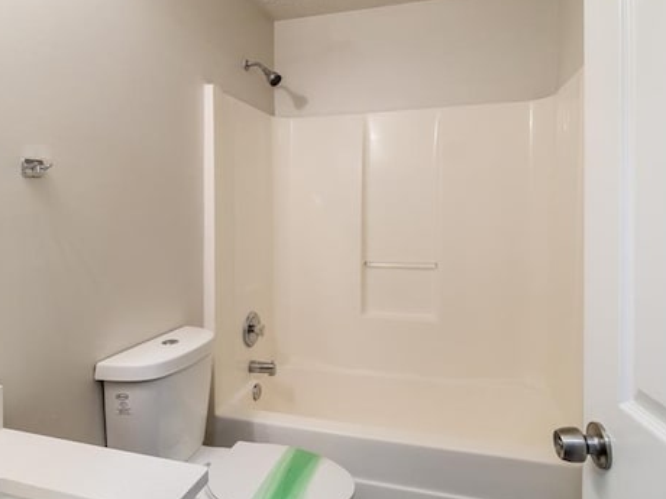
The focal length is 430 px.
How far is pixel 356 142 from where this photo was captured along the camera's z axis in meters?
2.30

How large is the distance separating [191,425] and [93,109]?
102 centimetres

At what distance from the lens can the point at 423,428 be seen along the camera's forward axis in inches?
81.9

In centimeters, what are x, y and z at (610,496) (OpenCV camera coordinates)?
(40, 36, 63)

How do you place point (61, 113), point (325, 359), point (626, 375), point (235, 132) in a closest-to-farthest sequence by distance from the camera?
1. point (626, 375)
2. point (61, 113)
3. point (235, 132)
4. point (325, 359)

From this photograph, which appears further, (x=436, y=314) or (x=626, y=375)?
(x=436, y=314)

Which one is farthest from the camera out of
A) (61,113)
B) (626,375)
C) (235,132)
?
(235,132)

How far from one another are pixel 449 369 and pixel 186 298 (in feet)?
4.51

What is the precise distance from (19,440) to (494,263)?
6.47ft

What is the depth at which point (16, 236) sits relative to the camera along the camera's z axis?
1.01 meters

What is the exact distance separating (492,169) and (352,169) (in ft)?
2.35

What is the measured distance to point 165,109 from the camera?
1.53 meters

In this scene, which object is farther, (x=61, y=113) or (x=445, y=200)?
(x=445, y=200)

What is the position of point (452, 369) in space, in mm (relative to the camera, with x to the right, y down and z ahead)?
(616, 620, 2222)

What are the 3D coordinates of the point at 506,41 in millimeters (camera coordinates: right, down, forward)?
(877, -1060, 2166)

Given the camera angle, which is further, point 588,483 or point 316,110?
point 316,110

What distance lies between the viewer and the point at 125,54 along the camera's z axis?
1.34 meters

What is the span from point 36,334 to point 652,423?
1259mm

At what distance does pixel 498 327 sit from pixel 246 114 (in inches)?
64.7

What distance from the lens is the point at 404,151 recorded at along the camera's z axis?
88.9 inches

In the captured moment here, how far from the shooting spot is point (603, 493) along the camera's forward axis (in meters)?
0.65

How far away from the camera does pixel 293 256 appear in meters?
2.42

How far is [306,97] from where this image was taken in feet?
8.05
